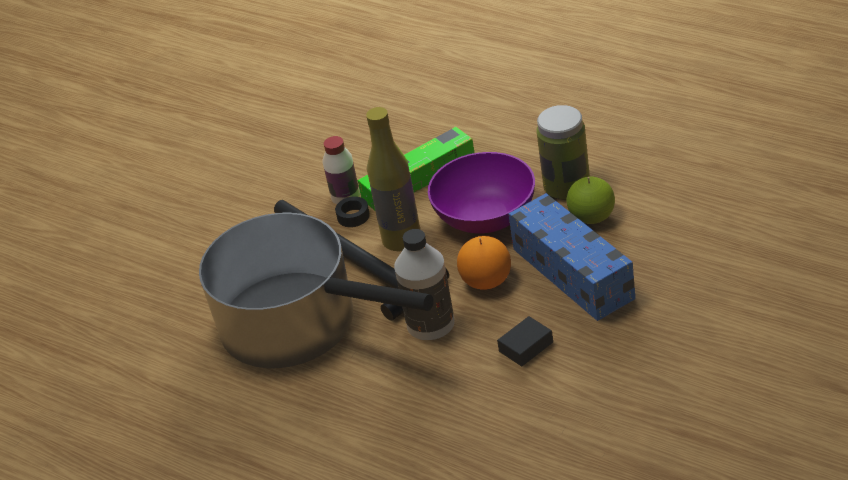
the bottle seen at (390,183) distance from viewpoint (m): 2.37
the box seen at (572,256) distance from viewpoint (m): 2.28
pixel (503,255) distance from viewpoint (m): 2.33
